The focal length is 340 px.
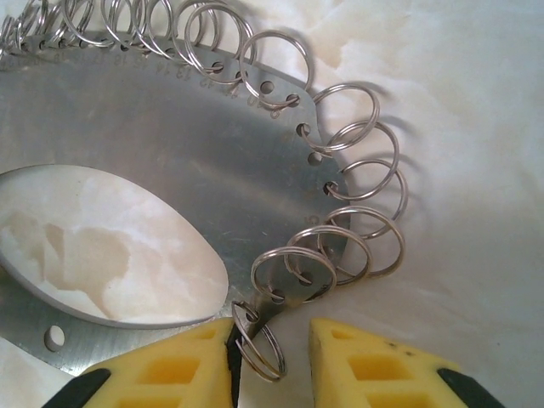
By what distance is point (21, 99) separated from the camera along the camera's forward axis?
13.6cm

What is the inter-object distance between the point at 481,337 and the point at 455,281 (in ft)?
0.049

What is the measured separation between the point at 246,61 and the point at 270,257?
64mm

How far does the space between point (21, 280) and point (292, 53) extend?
0.129m

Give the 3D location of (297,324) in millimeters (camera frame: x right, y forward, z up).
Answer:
(7, 97, -34)

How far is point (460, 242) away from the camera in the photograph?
3.45 inches

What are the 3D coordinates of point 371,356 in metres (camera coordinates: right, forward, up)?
(0.021, 0.070, -0.032)

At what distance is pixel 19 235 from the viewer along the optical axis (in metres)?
0.128

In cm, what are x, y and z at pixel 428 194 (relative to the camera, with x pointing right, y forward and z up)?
(4.3, 9.1, 0.4)

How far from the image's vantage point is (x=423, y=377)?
61 mm

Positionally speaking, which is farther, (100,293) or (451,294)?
(100,293)

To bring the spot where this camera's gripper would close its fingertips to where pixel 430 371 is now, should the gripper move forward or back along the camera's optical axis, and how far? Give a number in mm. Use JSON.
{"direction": "back", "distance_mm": 31}

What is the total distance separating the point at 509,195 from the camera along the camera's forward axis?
0.086 m

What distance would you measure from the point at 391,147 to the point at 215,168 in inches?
2.14

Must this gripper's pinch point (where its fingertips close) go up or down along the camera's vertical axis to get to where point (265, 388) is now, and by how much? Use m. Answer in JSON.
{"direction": "down", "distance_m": 0.017}

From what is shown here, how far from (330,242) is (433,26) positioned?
69 mm

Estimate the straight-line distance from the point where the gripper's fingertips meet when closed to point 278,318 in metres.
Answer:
0.006

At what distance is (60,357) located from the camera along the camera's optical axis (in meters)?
0.117

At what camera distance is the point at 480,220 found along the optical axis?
0.087m

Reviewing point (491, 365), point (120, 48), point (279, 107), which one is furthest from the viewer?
point (120, 48)

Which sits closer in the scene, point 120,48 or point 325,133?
point 325,133

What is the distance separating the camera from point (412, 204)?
0.092m

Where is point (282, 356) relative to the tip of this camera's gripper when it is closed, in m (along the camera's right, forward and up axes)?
(0.002, 0.003, -0.008)

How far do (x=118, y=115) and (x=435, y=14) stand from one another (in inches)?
4.28

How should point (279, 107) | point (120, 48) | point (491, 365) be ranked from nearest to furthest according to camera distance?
1. point (491, 365)
2. point (279, 107)
3. point (120, 48)

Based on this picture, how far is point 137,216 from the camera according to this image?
11.5 cm

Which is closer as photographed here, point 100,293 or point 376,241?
point 376,241
